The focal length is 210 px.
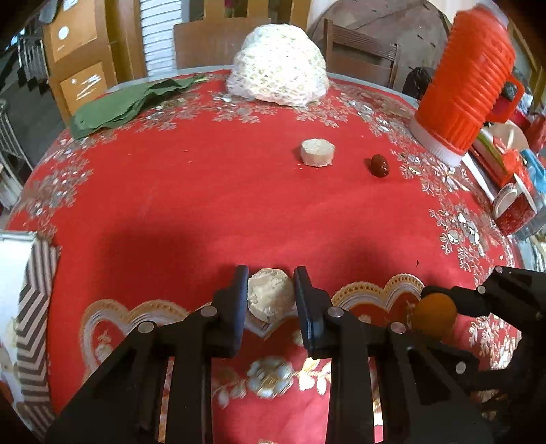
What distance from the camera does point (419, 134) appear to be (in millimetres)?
272

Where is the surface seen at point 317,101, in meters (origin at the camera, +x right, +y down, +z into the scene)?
(0.076, -0.197, 0.294)

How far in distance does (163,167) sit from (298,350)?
0.194 metres

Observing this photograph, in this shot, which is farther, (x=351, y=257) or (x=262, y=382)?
(x=351, y=257)

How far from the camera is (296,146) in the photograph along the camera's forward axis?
0.706 ft

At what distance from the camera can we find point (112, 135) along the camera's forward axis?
21.5 centimetres

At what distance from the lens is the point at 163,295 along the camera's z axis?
120 millimetres

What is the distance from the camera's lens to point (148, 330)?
0.204ft

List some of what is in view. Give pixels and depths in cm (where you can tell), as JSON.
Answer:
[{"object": "white net-covered mound", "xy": [278, 73]}, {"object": "small dark red wrinkled fruit", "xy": [379, 165], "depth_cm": 19.8}, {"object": "orange ribbed plastic flask", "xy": [466, 79]}, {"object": "flat pale beige disc-shaped slice", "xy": [317, 153], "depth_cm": 18.6}]

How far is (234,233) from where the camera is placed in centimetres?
15.1

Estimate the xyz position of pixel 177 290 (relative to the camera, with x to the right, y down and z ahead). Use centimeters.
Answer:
(-6.1, 4.4, 12.3)

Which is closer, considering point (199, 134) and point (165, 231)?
point (165, 231)

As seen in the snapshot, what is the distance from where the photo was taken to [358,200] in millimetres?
181

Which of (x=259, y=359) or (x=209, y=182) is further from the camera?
(x=209, y=182)

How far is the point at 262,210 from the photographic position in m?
0.164

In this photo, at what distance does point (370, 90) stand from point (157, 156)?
19.37 inches

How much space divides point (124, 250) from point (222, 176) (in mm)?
105

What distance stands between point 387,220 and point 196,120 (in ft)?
0.813
